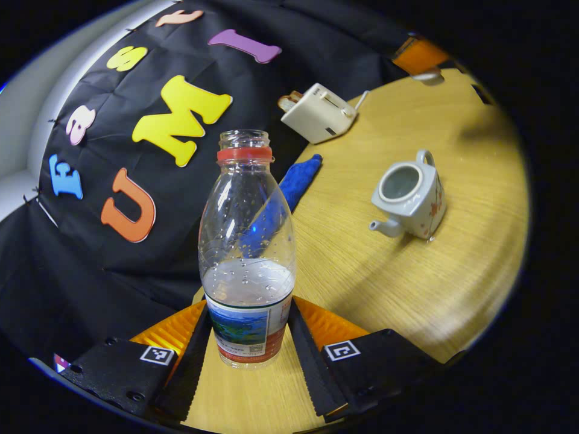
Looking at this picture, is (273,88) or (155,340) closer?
(155,340)

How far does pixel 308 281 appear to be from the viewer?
0.27m

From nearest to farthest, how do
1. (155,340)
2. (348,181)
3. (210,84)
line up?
(155,340) → (348,181) → (210,84)

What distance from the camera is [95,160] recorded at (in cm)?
43.2

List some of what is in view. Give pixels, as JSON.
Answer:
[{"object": "water bottle", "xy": [246, 253]}]

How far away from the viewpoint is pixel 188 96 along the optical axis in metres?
0.47

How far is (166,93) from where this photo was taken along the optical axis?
438 mm

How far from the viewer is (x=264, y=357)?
0.379ft

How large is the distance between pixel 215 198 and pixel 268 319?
90mm

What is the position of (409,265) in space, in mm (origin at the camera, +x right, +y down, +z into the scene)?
(123, 52, 160)

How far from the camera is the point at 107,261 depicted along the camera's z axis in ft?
1.75

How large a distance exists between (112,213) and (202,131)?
0.50 meters

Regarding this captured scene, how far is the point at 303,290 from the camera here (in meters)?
0.26

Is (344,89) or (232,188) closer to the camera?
(232,188)

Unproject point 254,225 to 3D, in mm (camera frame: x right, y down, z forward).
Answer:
(-18, 5, 98)

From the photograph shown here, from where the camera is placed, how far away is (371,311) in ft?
0.52

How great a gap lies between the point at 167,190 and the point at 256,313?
611 mm

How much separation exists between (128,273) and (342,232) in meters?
0.87
